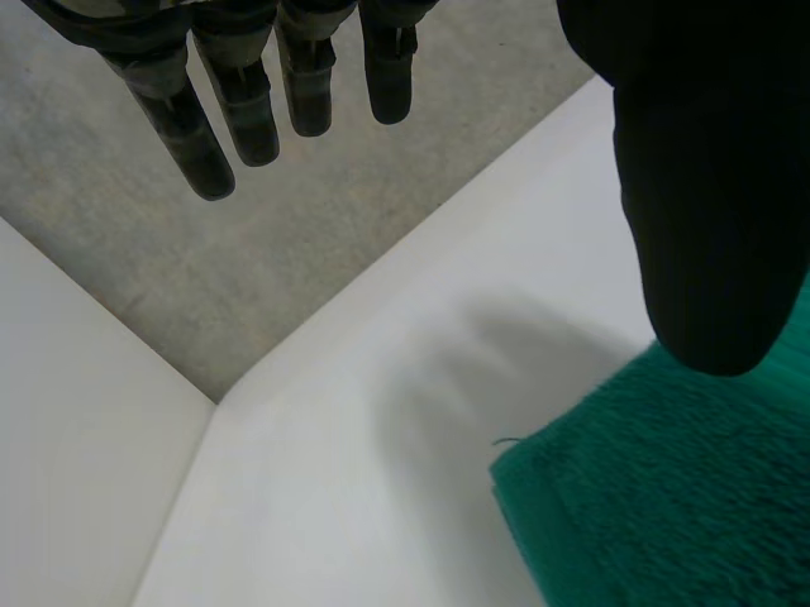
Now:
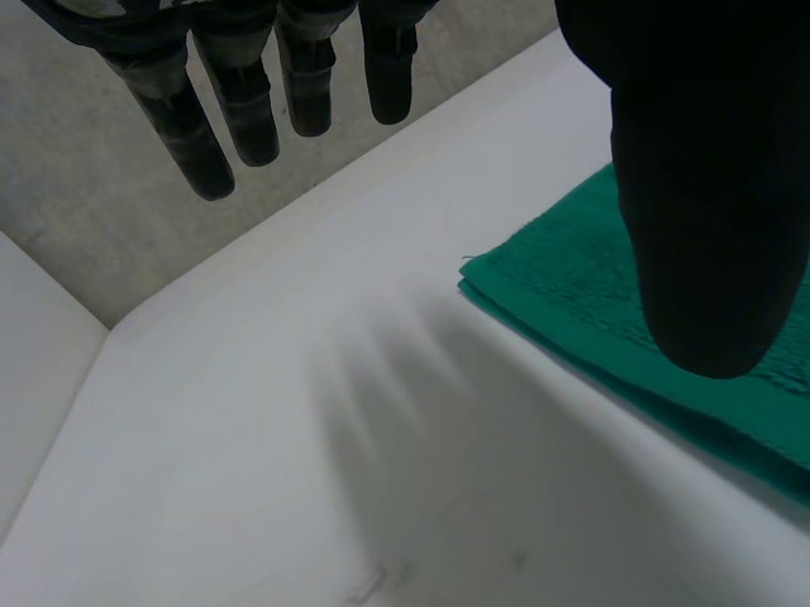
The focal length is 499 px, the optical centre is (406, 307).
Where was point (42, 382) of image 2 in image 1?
[136, 483]
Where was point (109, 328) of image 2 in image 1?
[216, 402]
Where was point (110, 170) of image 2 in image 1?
[206, 217]
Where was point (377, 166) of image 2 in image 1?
[526, 161]
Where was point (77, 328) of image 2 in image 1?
[180, 406]
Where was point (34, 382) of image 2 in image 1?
[126, 484]
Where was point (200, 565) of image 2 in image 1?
out of view
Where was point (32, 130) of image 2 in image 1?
[122, 183]
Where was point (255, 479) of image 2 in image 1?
out of view
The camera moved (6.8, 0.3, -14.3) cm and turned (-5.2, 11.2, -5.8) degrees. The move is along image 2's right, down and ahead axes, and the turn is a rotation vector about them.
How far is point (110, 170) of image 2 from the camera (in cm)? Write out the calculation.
Match in image 1: (206, 217)
Lens distortion: small
With the camera's turn undone = (206, 217) rotated by (5.2, -11.2, 5.8) degrees = (89, 129)
Parallax in y = 129 − 170 = -41 px
Pixels from centre = 129 − 307 = -178 px
Depth = (focal length × move down − pixels from centre × move ahead) ÷ parallax = (499 × 0.3 − (-178) × (-14.3)) ÷ (-41) = (149.7 − 2545.4) ÷ (-41) = -2395.7 ÷ (-41) = 58.4 cm
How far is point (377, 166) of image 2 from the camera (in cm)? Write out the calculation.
Match in image 1: (526, 161)
Lens distortion: small
With the camera's turn undone = (526, 161) rotated by (5.2, -11.2, 5.8) degrees = (445, 124)
Parallax in x = 445 − 377 = 68 px
Pixels from centre = 445 − 406 = 39 px
Depth = (focal length × move right − pixels from centre × move ahead) ÷ parallax = (499 × 6.8 − 39 × (-14.3)) ÷ 68 = (3393.2 − (-557.7)) ÷ 68 = 3950.9 ÷ 68 = 58.1 cm
